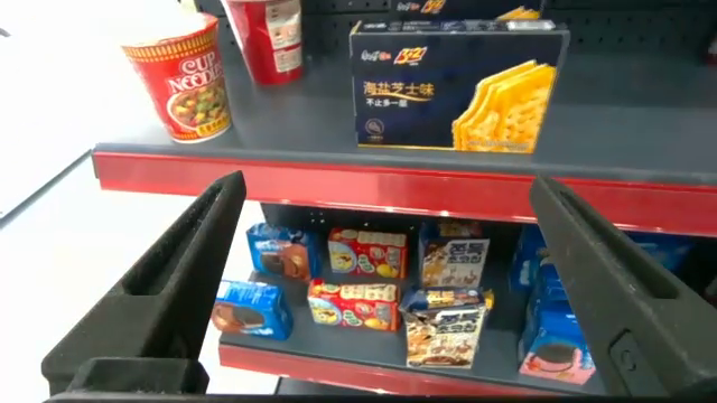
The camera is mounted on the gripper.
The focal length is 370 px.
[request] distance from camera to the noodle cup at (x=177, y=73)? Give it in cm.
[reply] Close to 33.0cm.
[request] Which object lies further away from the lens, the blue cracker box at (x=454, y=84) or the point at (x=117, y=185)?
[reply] That would be the point at (x=117, y=185).
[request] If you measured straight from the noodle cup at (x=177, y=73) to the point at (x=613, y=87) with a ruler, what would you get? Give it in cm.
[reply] Just about 45.3cm.
